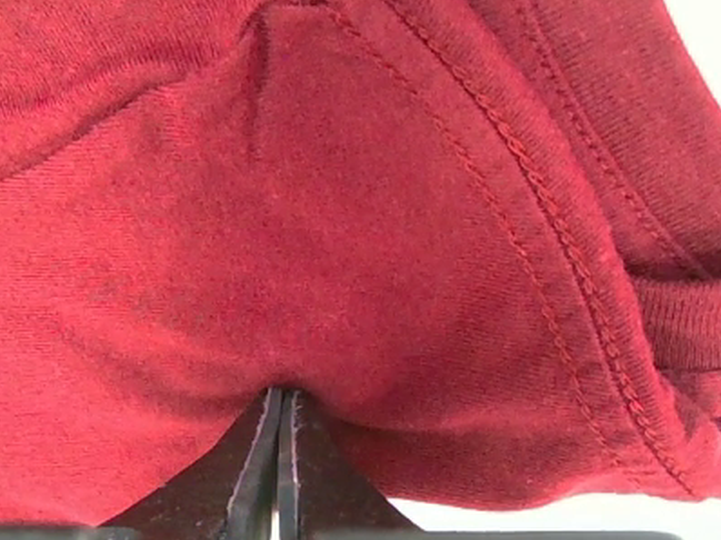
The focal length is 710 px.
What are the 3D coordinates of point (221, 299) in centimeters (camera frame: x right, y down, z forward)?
(-2.6, 0.6, 13.0)

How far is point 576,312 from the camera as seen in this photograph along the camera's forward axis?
11.8cm

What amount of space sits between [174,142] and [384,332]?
4.9 centimetres

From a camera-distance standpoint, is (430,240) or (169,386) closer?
(430,240)

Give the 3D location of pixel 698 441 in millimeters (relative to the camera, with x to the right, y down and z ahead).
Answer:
(58, 30, 123)

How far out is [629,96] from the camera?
10.7cm

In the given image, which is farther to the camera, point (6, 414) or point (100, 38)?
point (6, 414)

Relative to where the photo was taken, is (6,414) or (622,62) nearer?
(622,62)

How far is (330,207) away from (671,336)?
60 millimetres

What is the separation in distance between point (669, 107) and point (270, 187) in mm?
62

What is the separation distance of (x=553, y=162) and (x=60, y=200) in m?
0.084

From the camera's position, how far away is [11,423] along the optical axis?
154mm

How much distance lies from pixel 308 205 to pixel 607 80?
1.94 inches

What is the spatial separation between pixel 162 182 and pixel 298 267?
1.09 inches

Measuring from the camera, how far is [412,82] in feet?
0.362

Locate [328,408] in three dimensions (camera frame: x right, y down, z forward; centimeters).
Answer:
(-0.6, 2.8, 14.0)

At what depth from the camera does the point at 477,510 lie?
14.3cm

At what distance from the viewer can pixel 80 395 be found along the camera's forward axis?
5.76 inches

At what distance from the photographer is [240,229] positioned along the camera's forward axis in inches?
4.88

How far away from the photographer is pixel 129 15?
11.1 cm

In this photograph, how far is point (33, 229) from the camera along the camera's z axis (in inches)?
5.04
